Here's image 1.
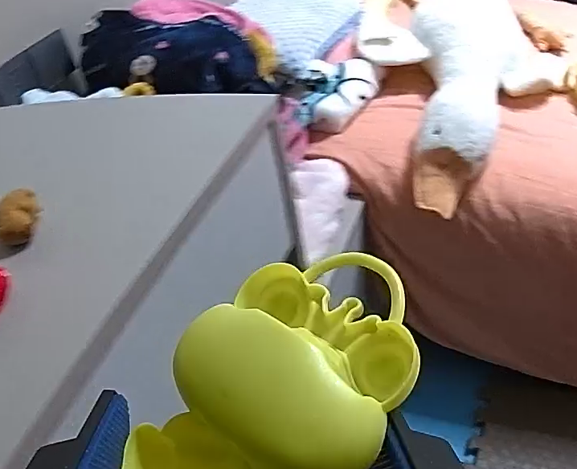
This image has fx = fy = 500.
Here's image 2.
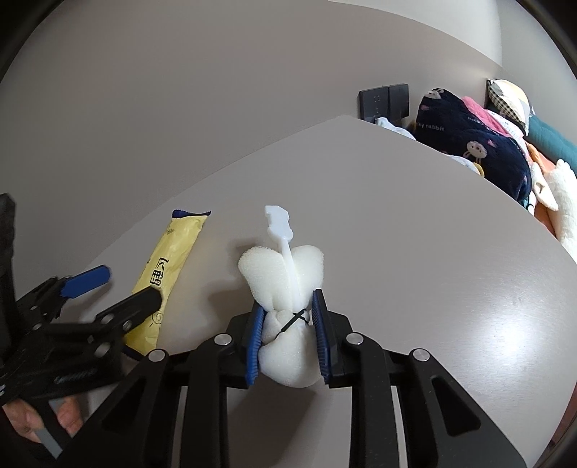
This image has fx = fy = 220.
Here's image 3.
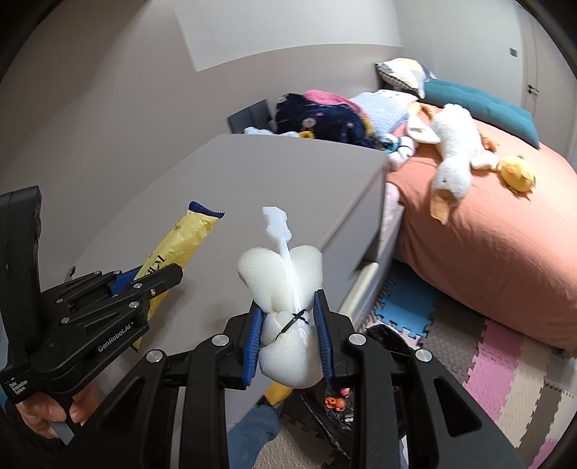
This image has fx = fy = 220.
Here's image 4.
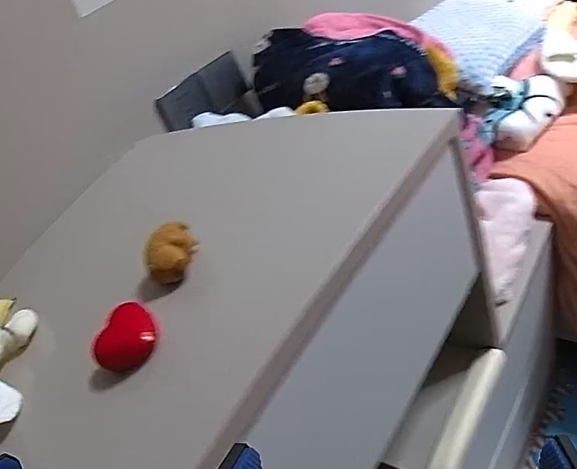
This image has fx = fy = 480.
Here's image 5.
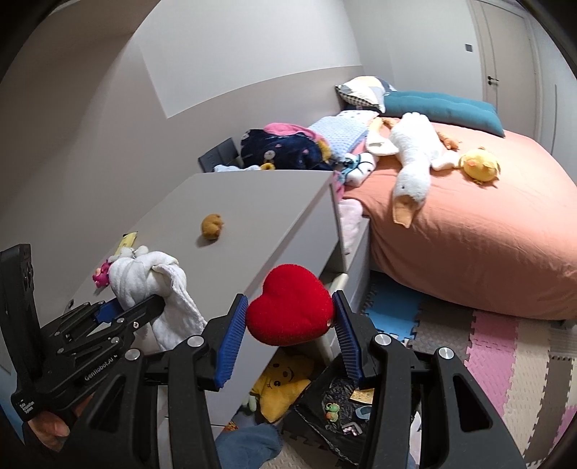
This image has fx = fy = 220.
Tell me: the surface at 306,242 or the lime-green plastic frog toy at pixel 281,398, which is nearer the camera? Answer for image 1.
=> lime-green plastic frog toy at pixel 281,398
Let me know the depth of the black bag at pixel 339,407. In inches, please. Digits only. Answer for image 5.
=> 25.9
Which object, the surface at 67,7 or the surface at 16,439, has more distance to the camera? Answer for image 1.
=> surface at 67,7
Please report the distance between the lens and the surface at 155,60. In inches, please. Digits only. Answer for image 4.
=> 27.8
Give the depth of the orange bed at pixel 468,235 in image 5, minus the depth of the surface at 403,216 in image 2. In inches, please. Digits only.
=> 16.4
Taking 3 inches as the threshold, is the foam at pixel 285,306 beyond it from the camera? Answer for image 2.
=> yep
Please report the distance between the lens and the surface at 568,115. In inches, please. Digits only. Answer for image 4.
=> 31.5
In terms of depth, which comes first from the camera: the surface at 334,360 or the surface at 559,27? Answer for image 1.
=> surface at 334,360
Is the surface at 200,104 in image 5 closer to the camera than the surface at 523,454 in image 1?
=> yep
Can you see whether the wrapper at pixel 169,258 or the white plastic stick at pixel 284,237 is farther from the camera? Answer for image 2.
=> wrapper
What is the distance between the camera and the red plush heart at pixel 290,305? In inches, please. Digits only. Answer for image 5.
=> 4.3
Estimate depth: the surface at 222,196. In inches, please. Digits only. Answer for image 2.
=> 9.5
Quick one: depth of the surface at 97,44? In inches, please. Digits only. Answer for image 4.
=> 24.9
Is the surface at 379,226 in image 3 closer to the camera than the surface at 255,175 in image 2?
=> nope
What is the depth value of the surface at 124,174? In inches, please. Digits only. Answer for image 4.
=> 24.1
